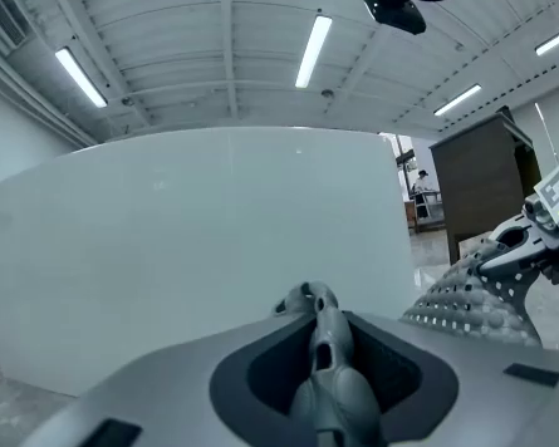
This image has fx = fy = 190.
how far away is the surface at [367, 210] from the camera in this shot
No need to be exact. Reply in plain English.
About 16 inches from the camera.
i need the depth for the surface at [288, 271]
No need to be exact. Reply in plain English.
It's about 14 inches away.
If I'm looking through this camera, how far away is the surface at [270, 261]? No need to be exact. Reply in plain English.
It's roughly 14 inches from the lens.
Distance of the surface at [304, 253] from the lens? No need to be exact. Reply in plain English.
Depth: 15 inches.
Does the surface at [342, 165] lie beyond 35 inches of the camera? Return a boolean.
False
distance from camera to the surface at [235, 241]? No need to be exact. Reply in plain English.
The depth is 14 inches.
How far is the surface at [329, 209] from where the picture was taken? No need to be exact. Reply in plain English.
About 15 inches.
